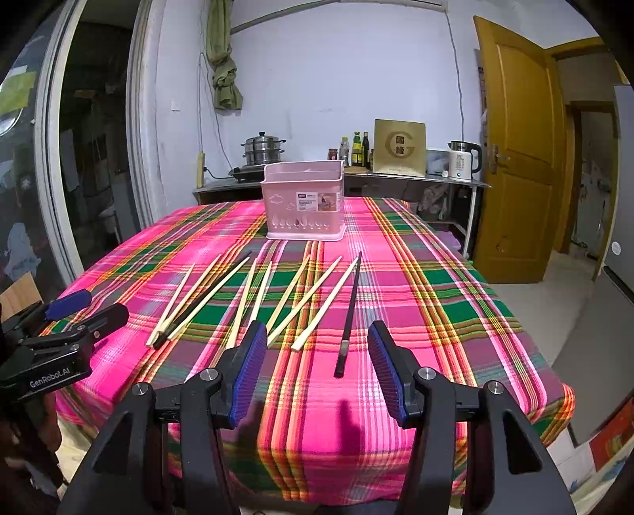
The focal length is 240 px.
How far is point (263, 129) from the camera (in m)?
1.608
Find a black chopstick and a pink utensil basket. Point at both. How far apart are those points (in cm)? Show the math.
Black chopstick: pixel (243, 256), depth ≈ 38.5 cm
Pink utensil basket: pixel (302, 195), depth ≈ 40.9 cm
Gap in the image plane ≈ 14.2 cm
Depth gap = 40.9 − 38.5 = 2.4 cm
Distance = √(gap in the image plane² + depth gap²) = √(14.2² + 2.4²) = 14.4 cm
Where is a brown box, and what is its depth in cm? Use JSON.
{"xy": [399, 142], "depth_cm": 112.8}
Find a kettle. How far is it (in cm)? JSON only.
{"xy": [461, 158], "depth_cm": 108.6}
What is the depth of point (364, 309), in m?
0.257
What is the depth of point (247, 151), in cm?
141.4
